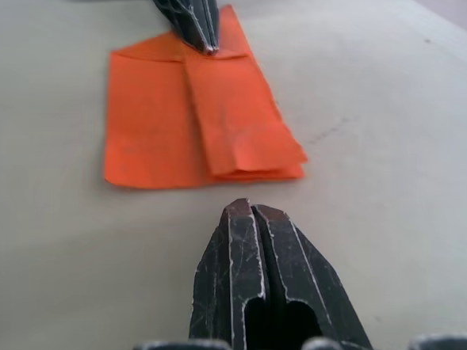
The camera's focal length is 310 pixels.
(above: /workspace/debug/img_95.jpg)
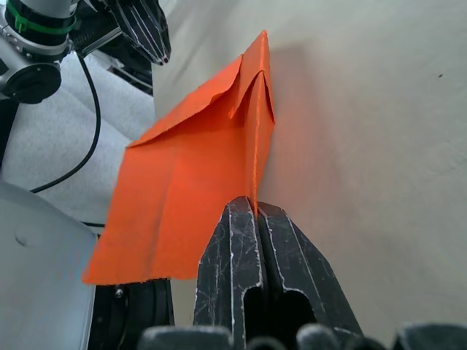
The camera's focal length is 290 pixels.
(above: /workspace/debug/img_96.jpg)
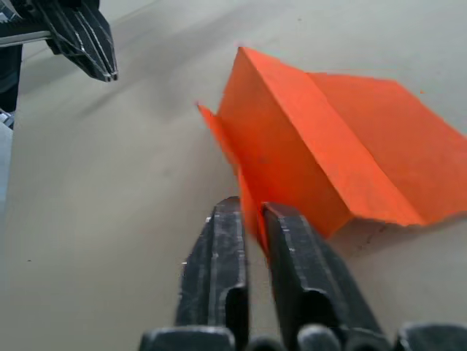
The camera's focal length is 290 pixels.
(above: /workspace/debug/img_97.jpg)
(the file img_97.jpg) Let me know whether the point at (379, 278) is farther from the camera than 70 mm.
yes

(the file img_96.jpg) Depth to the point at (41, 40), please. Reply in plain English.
Around 269 mm.

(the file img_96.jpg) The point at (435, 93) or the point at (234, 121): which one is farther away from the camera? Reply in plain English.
The point at (234, 121) is deeper.

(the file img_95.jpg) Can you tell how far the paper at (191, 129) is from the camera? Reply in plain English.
I'd say 127 mm.

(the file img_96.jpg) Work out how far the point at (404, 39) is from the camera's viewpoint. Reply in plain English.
It's 117 mm away.

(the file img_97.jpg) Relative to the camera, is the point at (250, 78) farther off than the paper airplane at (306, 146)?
yes

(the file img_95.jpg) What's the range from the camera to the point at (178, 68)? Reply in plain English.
151 mm, roughly.

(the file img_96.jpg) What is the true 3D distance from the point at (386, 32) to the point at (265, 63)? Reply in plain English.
The distance is about 55 mm.

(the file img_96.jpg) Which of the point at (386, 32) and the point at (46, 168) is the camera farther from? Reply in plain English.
The farther one is the point at (46, 168).

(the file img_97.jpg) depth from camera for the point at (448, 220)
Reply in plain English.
108 mm.

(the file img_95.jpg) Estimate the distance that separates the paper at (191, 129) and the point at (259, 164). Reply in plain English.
I'd say 31 mm.

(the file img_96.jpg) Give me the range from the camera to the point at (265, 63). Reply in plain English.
144 mm or so.

